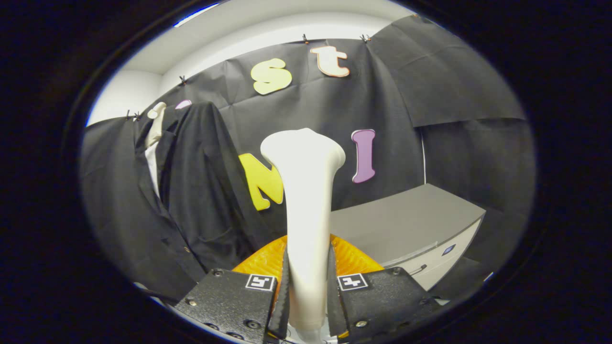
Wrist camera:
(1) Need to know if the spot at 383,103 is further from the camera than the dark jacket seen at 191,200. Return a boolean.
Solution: true
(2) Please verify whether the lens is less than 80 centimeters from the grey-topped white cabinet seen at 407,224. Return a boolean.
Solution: true
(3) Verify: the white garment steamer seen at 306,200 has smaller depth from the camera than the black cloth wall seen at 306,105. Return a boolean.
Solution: true
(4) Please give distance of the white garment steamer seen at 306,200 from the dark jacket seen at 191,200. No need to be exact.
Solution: Looks like 31 centimeters.
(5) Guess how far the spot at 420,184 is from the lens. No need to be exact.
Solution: Close to 74 centimeters.
